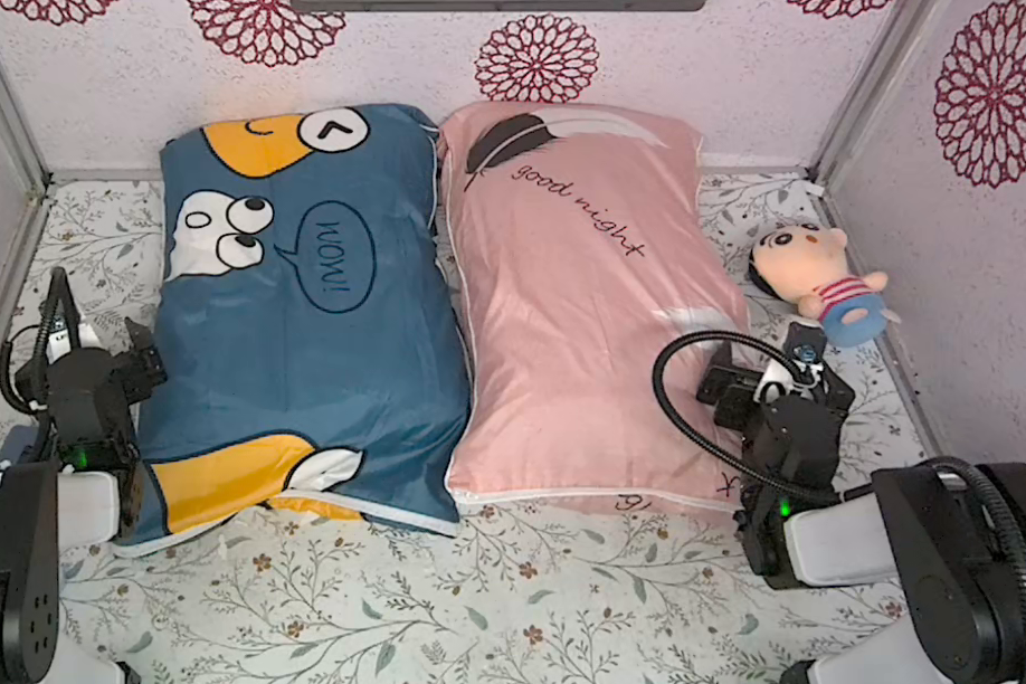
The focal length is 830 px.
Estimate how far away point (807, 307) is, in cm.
101.3
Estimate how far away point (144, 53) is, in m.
1.12
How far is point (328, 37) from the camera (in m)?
1.11
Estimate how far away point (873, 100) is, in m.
1.15
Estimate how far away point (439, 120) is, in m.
1.22
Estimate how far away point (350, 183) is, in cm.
111.0
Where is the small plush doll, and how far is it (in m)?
(800, 259), 1.038 m
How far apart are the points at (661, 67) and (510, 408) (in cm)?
57.8
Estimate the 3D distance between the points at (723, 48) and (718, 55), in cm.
1.2
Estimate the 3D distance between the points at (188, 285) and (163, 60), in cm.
32.3
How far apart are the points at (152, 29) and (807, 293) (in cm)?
89.9
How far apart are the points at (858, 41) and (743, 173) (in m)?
0.23
